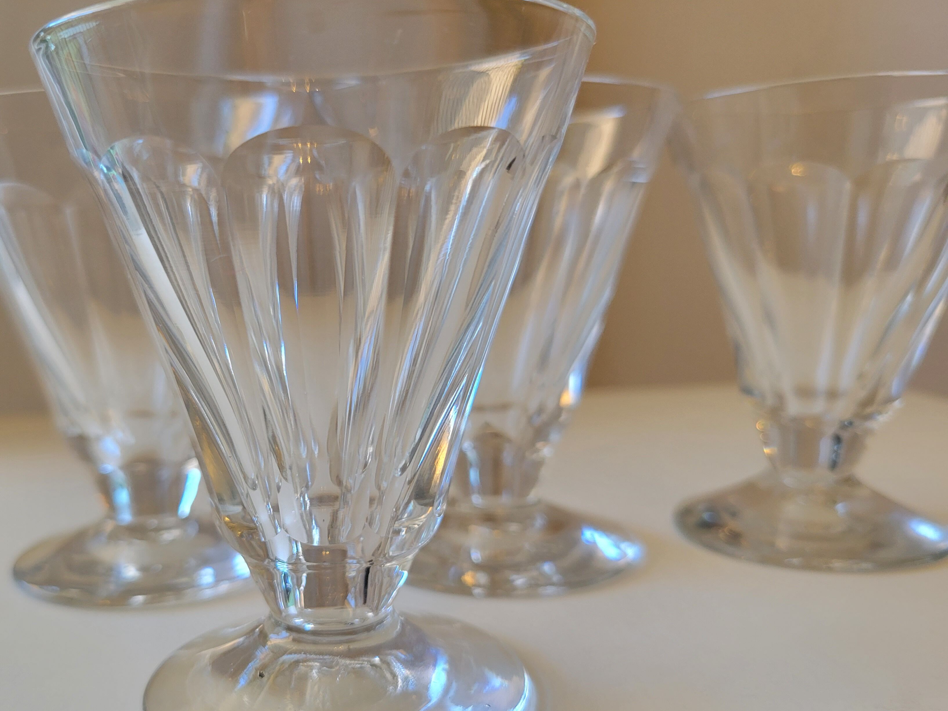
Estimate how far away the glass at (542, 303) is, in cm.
19.7
